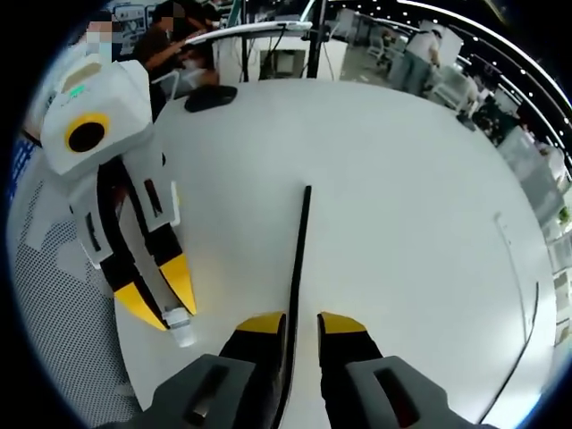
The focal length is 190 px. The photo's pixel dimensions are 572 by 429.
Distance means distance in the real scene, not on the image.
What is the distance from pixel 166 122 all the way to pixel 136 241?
234 mm

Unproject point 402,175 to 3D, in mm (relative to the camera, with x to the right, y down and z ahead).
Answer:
(142, -61, 215)

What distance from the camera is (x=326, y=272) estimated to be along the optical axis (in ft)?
0.49

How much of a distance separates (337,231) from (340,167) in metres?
0.08

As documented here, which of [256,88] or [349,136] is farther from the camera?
[256,88]

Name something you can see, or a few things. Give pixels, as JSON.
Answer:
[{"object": "cable", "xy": [302, 241]}]

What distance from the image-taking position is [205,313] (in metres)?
0.12

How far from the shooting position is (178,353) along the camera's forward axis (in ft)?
0.34

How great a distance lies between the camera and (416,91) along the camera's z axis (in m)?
1.96

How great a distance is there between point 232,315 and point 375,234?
145 millimetres

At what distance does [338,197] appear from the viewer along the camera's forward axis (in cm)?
18.8

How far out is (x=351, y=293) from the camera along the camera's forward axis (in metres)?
0.14

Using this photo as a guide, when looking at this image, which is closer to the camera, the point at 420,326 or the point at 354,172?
the point at 420,326

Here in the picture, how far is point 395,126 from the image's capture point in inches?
11.12

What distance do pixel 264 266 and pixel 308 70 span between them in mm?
588

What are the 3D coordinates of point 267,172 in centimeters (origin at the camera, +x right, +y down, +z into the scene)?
(-2.9, -5.4, 19.7)

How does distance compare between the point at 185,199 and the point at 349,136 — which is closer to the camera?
the point at 185,199

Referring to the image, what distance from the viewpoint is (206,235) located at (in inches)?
6.20
